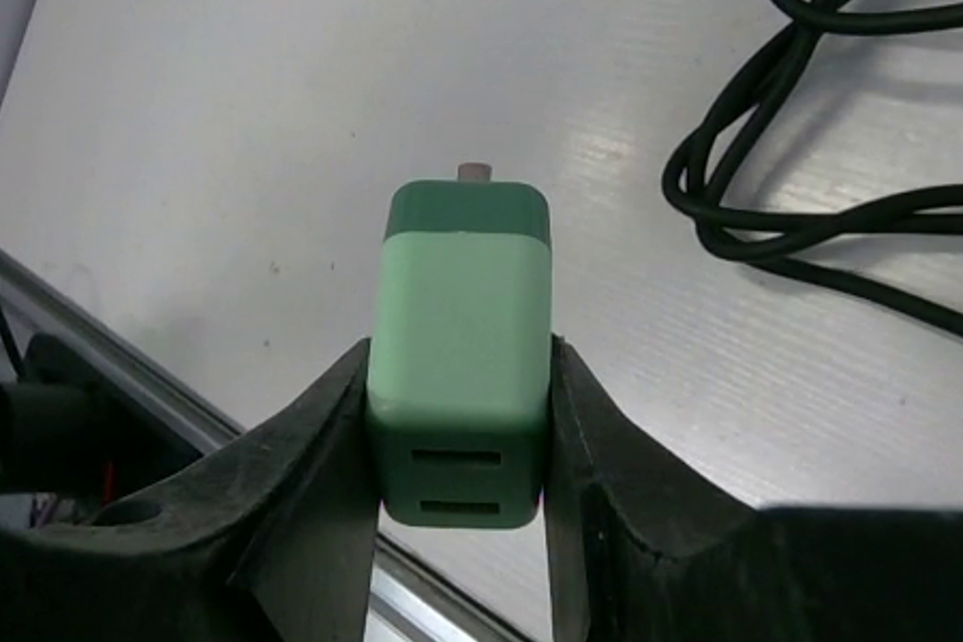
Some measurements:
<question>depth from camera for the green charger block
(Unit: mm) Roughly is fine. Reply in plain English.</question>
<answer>The z-distance from the camera to the green charger block is 124 mm.</answer>
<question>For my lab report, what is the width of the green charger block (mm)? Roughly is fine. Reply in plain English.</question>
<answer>The green charger block is roughly 26 mm across.</answer>
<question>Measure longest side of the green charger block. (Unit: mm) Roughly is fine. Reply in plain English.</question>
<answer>The actual length of the green charger block is close to 54 mm.</answer>
